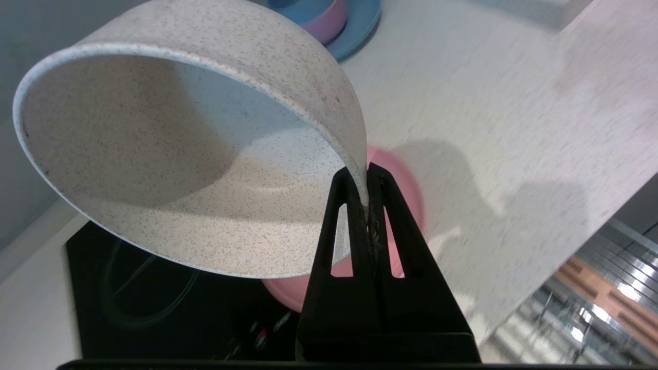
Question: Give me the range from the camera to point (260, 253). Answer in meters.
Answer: about 0.204 meters

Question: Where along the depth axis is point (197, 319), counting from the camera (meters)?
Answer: about 0.424 meters

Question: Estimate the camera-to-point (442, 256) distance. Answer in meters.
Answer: about 0.364 meters

